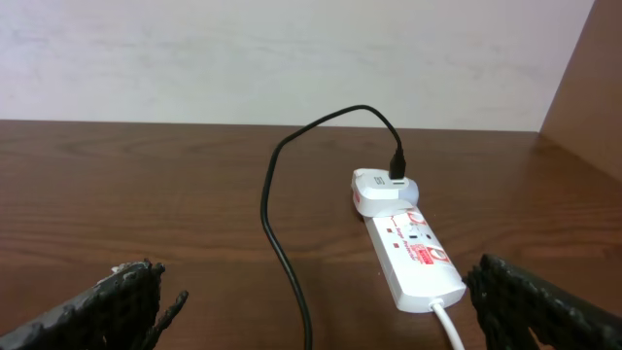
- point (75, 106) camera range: 56.9 centimeters
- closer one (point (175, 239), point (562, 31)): point (175, 239)
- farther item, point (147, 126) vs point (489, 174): point (147, 126)
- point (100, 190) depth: 41.1 centimeters
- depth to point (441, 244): 35.8 centimeters
